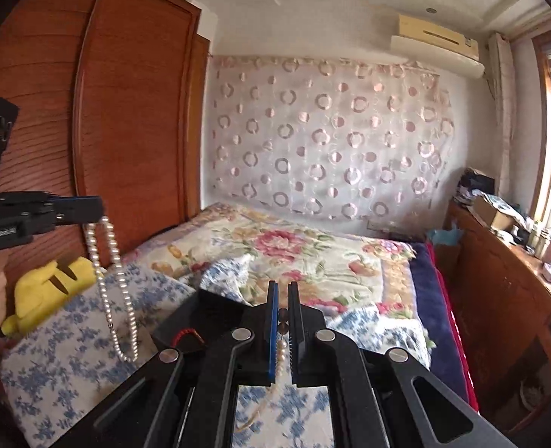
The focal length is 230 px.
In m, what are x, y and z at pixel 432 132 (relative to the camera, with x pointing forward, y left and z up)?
(1.559, -1.335, 0.805)

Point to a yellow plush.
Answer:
[50,287]

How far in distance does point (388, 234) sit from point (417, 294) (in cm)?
118.8

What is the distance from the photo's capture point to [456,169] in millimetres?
1589

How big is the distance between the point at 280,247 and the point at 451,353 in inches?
37.54

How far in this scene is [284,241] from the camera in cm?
128.7

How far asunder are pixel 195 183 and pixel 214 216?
1.090m

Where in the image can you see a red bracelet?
(184, 336)

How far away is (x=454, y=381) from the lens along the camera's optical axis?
427mm

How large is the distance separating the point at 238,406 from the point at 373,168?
6.599 feet

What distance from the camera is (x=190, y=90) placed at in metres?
1.203

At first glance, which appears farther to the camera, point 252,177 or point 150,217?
point 252,177

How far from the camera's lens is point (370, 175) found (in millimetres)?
1906

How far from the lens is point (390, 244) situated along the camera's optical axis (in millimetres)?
1293

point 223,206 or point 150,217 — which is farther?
point 223,206

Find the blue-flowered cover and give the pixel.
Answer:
(57,358)

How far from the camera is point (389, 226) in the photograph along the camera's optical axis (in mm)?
1960

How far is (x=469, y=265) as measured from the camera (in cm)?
121.6

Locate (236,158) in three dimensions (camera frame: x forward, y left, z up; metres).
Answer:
(2.241, 0.393, 0.654)

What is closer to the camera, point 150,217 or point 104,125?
point 104,125

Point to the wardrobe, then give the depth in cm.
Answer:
(133, 128), 91.5 cm
